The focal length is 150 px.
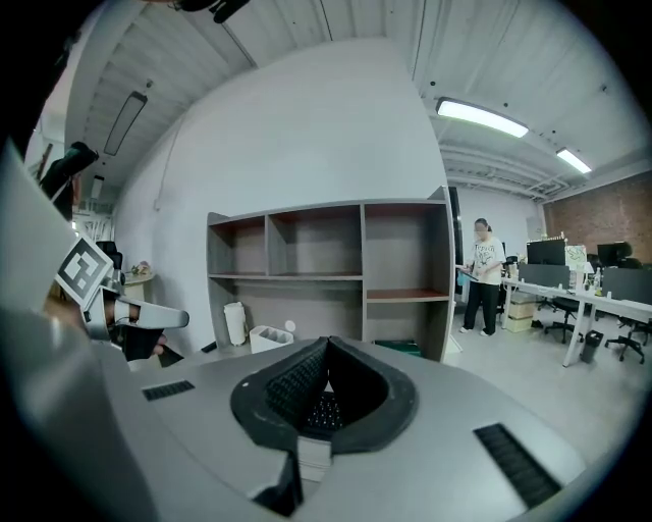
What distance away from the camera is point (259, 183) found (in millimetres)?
651

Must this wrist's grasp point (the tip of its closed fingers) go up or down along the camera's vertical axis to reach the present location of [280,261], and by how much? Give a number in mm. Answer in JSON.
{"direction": "up", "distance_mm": 50}

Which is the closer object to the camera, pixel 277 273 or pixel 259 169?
pixel 277 273

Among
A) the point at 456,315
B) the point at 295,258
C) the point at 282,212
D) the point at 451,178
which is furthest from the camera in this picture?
the point at 451,178

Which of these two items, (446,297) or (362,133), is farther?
(362,133)

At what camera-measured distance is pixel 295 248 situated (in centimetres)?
60.5

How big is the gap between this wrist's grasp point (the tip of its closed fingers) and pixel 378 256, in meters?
0.473

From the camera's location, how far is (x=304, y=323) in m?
0.605

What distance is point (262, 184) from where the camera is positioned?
0.647m

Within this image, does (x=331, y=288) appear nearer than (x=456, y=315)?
Yes

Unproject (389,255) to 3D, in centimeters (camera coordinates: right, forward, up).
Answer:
(22.2, 52.7, 1.9)

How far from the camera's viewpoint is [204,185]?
0.753 metres

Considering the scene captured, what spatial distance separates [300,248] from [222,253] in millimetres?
373

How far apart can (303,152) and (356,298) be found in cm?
66.2

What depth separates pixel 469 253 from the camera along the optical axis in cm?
258.8

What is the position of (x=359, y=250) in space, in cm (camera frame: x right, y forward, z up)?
(11.5, 55.2, 3.7)

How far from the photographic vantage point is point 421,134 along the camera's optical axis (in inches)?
19.46

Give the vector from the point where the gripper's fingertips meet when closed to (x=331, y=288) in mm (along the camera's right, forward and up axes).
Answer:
(23, 468, -51)

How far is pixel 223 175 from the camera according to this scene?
0.712 m

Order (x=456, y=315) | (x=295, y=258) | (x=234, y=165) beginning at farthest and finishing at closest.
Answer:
(x=456, y=315) > (x=234, y=165) > (x=295, y=258)

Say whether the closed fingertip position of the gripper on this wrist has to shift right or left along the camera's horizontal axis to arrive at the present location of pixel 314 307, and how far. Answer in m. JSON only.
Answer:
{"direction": "left", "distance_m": 0.045}

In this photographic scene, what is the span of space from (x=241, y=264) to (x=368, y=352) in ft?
2.387

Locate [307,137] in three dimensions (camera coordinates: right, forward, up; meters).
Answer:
(-0.094, 0.599, 0.573)

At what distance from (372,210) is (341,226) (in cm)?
13.7

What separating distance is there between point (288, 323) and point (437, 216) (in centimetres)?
69.0

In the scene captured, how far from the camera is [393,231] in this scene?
52.1 centimetres

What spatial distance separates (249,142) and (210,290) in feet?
2.605
